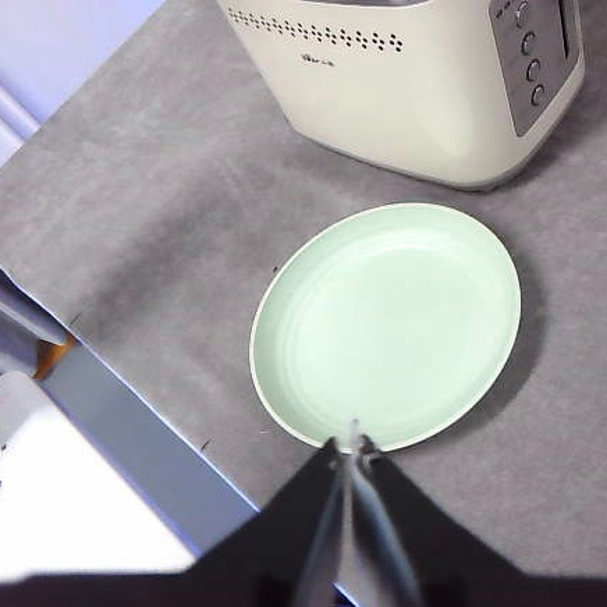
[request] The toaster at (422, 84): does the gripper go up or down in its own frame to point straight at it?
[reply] Shift up.
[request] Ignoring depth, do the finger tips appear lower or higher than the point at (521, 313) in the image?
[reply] The finger tips are lower in the image.
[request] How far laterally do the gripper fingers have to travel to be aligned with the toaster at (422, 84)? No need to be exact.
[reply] Something like 5 cm right.
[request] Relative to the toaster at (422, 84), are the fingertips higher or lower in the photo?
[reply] In the photo, the fingertips appear lower than the toaster at (422, 84).
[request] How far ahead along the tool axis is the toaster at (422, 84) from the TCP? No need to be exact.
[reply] 31 cm or so.
